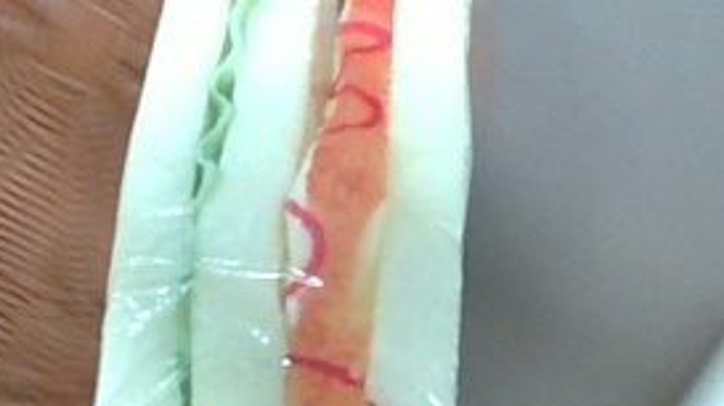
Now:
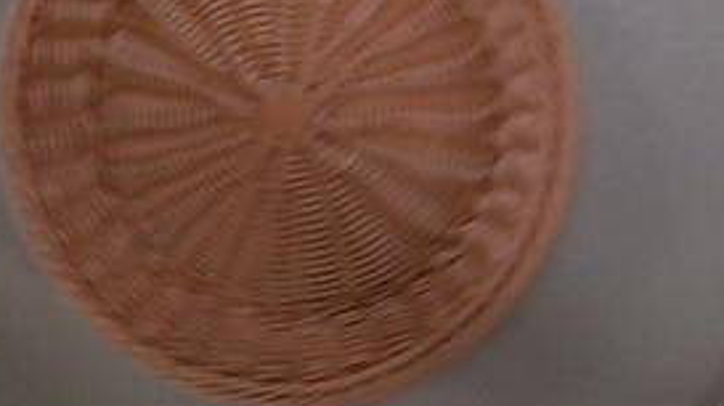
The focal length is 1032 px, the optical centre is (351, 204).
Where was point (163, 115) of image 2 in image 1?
out of view
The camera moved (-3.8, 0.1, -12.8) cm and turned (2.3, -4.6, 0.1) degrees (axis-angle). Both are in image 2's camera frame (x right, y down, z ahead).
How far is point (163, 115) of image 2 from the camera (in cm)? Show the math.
Match in image 1: out of view, so can't triangulate
Depth ≈ 56.2 cm
